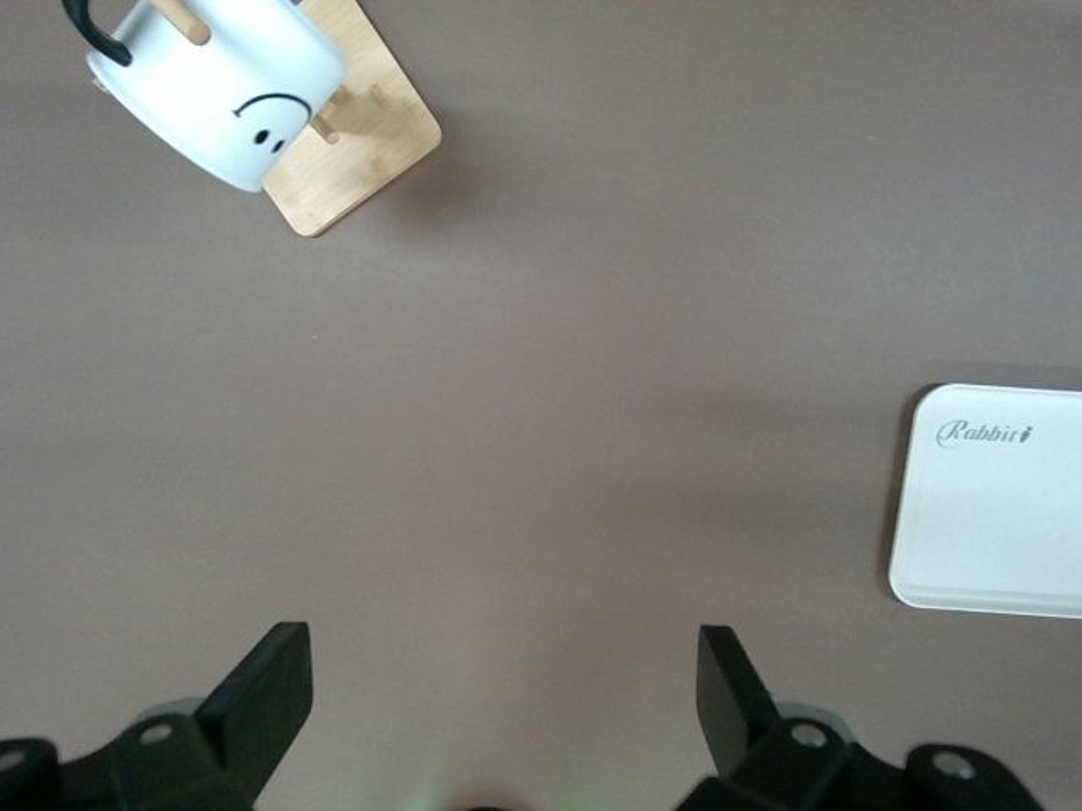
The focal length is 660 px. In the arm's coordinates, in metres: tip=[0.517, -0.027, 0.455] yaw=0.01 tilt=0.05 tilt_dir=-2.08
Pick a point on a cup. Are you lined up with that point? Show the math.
Cup: at (227, 100)
Where the gripper would land: (548, 414)
Error right in the image ~ -0.139 m
Error up in the image ~ 0.191 m
Image right, in the arm's axes = (cos(yaw), sin(yaw)) = (cos(0.01), sin(0.01)) = (1.000, 0.010)
Image up, in the arm's axes = (-sin(yaw), cos(yaw)) = (-0.010, 1.000)
Move = error right * image right + error up * image up = -0.139 * (1.000, 0.010) + 0.191 * (-0.010, 1.000) = (-0.141, 0.190) m
Goal = tip + move = (0.517, -0.027) + (-0.141, 0.190) = (0.376, 0.163) m
Length of the move = sqrt((-0.141)**2 + 0.190**2) = 0.237 m
Lined up (within 0.02 m)? 0.237 >= 0.02, so no
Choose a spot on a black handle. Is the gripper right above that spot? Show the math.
Black handle: at (119, 49)
Where the gripper would land: (548, 414)
Error right in the image ~ -0.175 m
Error up in the image ~ 0.207 m
Image right, in the arm's axes = (cos(yaw), sin(yaw)) = (cos(0.01), sin(0.01)) = (1.000, 0.010)
Image up, in the arm's axes = (-sin(yaw), cos(yaw)) = (-0.010, 1.000)
Move = error right * image right + error up * image up = -0.175 * (1.000, 0.010) + 0.207 * (-0.010, 1.000) = (-0.177, 0.205) m
Goal = tip + move = (0.517, -0.027) + (-0.177, 0.205) = (0.340, 0.178) m
Length of the move = sqrt((-0.177)**2 + 0.205**2) = 0.271 m
Lined up (within 0.02 m)? 0.271 >= 0.02, so no
